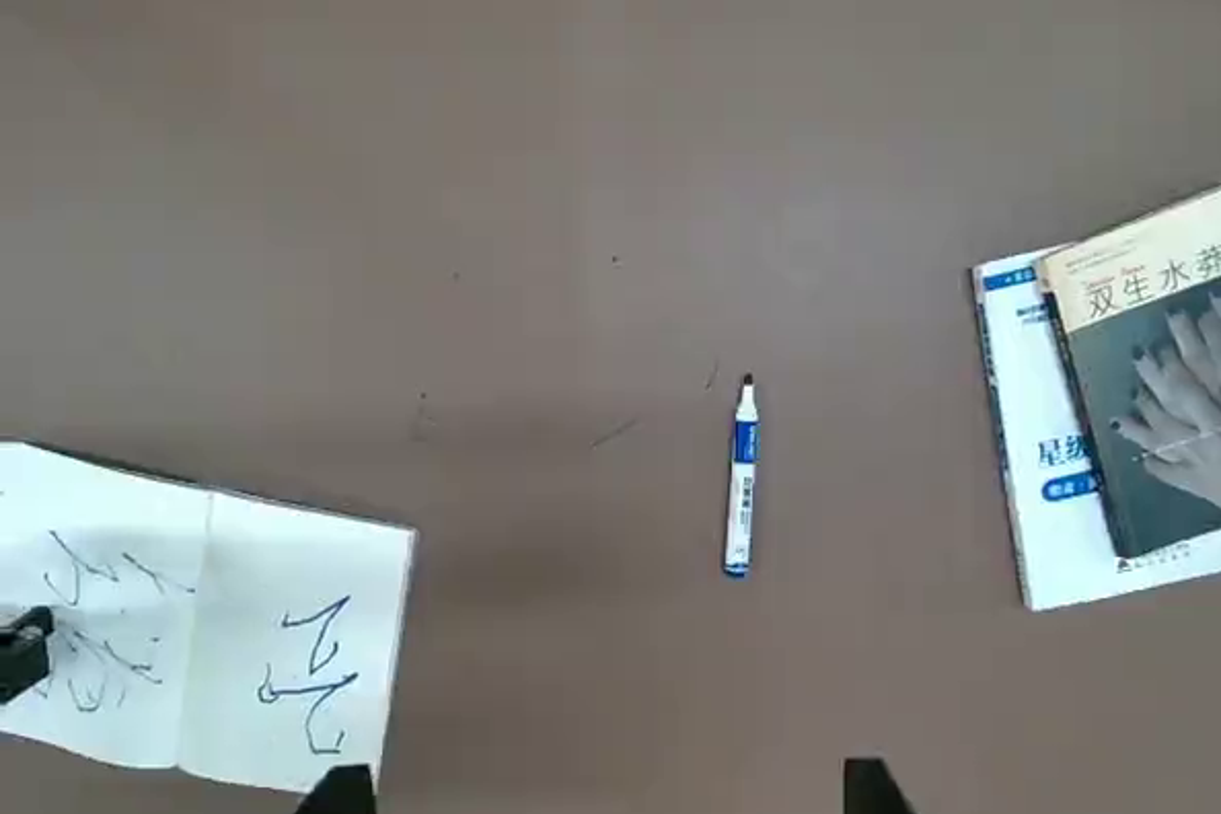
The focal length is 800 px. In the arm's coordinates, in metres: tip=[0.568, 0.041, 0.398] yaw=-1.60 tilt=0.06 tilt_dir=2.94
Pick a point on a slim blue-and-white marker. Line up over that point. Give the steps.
Slim blue-and-white marker: at (747, 416)
Spot straight below the gripper: (655, 466)
Offset right in the picture ≈ 0.061 m
Offset up in the picture ≈ 0.035 m
Picture right, in the arm's axes = (cos(yaw), sin(yaw)) = (cos(-1.60), sin(-1.60)) = (-0.029, -1.000)
Picture up, in the arm's axes = (-sin(yaw), cos(yaw)) = (1.000, -0.029)
Move = offset right * picture right + offset up * picture up = 0.061 * (-0.029, -1.000) + 0.035 * (1.000, -0.029) = (0.033, -0.062) m
Target = tip + move = (0.568, 0.041) + (0.033, -0.062) = (0.601, -0.021) m
Distance to move = sqrt(0.033^2 + (-0.062)^2) = 0.070 m
Lined up before moving (within 0.02 m)? 0.070 >= 0.02, so no
